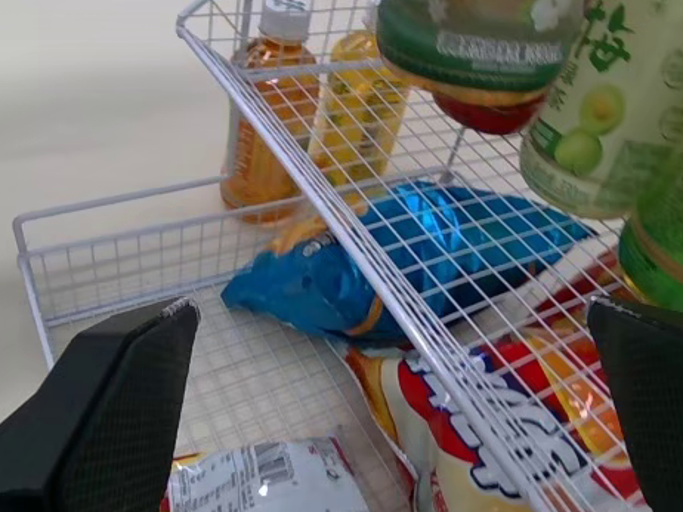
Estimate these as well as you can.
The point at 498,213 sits 31.4 cm from the camera.
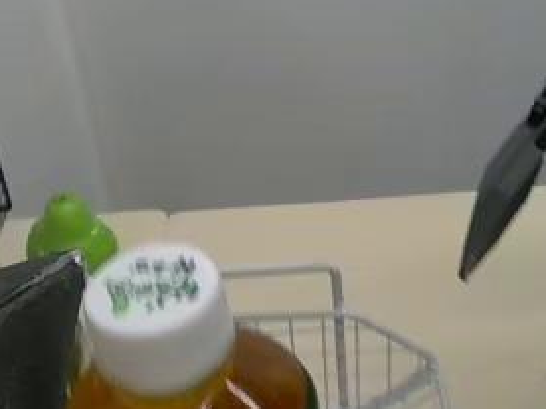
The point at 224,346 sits 17.4 cm from the camera.
